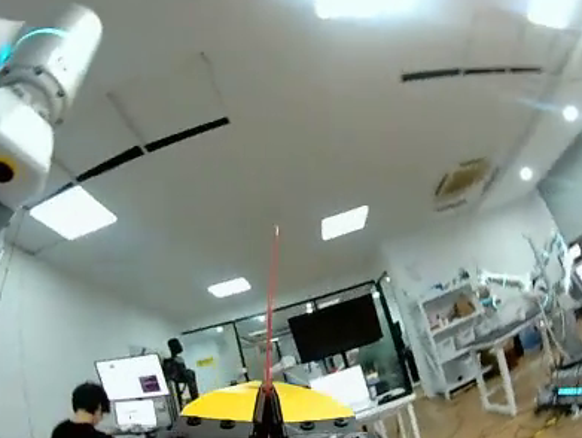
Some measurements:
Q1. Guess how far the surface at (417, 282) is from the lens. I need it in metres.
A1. around 4.489 metres

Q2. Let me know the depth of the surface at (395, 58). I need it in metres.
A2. around 1.852 metres

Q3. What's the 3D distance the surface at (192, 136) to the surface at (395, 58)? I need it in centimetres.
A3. around 146.5 centimetres

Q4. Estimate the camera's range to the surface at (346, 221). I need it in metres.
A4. around 3.813 metres

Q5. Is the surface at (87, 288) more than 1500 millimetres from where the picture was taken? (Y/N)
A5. Y

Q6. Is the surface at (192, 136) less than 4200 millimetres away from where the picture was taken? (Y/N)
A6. Y

